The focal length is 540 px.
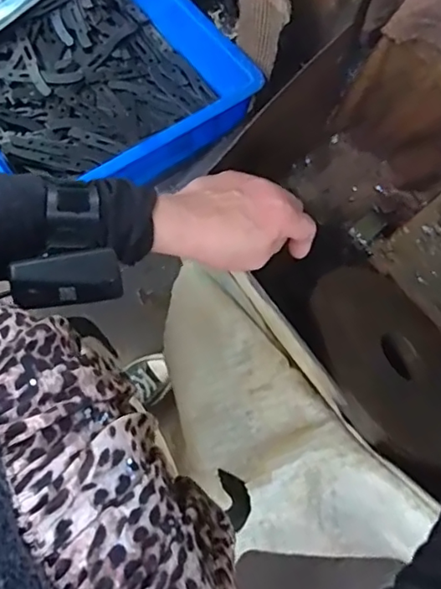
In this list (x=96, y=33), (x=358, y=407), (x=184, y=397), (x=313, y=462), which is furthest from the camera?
(x=96, y=33)

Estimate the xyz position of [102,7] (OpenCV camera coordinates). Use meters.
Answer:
(-0.161, -0.392, 0.675)

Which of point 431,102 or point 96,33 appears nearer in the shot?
point 431,102

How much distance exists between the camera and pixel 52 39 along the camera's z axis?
2.223ft

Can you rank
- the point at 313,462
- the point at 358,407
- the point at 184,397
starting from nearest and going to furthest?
the point at 358,407 < the point at 313,462 < the point at 184,397

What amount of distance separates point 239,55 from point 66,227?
323mm

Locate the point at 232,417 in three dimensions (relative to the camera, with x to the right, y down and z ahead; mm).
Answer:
(9, 117, 587)

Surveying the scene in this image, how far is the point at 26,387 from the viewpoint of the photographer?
0.229 m

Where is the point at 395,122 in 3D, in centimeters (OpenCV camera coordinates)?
(17.6, -17.8, 54.8)

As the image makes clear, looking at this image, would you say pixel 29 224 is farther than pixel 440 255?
No

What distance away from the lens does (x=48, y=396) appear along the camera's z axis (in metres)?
0.237

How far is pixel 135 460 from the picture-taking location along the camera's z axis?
0.836ft

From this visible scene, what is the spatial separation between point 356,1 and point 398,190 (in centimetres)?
23.3

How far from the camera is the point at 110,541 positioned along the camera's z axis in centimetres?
22.0

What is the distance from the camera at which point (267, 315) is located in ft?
1.782

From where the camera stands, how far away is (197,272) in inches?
21.90

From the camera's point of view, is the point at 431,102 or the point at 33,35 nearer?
the point at 431,102

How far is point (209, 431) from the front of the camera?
59.8 cm

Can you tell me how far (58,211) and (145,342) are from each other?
0.916 meters

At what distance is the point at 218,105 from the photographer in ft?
1.813

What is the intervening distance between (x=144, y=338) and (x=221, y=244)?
2.885ft

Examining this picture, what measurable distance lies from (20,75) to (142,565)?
2.040 feet

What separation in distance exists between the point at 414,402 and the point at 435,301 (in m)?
0.117
